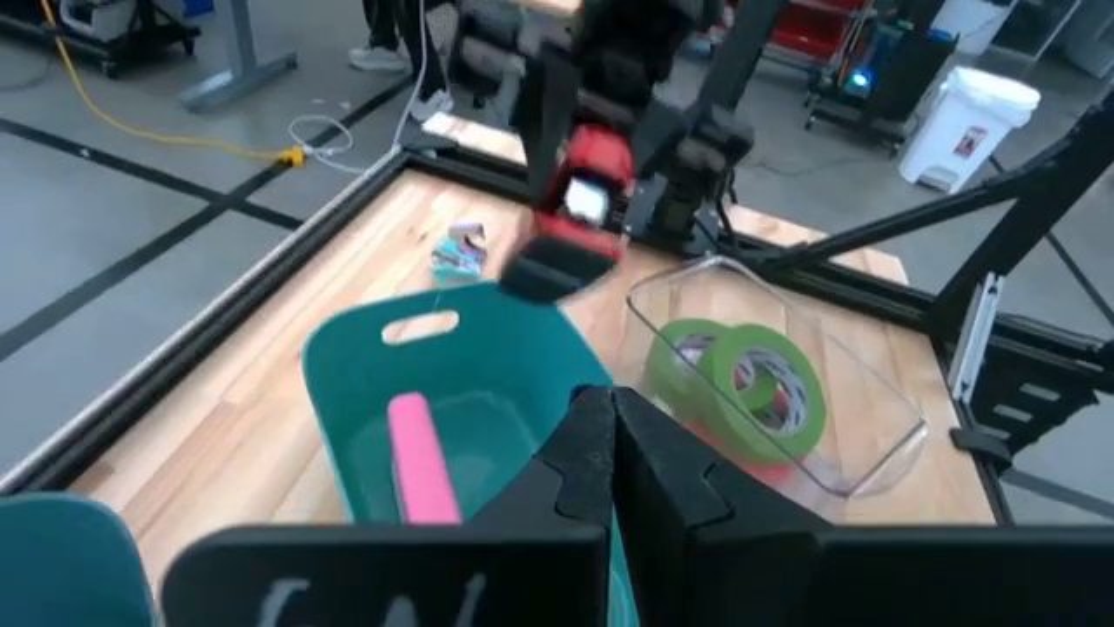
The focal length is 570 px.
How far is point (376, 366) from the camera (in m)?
0.429
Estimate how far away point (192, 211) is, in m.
1.904
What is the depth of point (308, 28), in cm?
328.3
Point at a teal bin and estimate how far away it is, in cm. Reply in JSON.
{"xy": [496, 371], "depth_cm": 48.4}
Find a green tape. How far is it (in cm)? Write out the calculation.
Pixel: (756, 345)
Endpoints: (756, 326), (770, 461)
Span in the image = sqrt((770 - 756)^2 + (461 - 326)^2) = 136 px
Real span ≈ 12.1 cm
Depth = focal length * real span / span in the image = 570 * 12.1 / 136 = 50.7 cm
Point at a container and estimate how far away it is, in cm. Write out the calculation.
Pixel: (845, 434)
Endpoints: (633, 289), (914, 461)
Span in the image = sqrt((914 - 633)^2 + (461 - 289)^2) = 329 px
Real span ≈ 32.5 cm
Depth = focal length * real span / span in the image = 570 * 32.5 / 329 = 56.3 cm
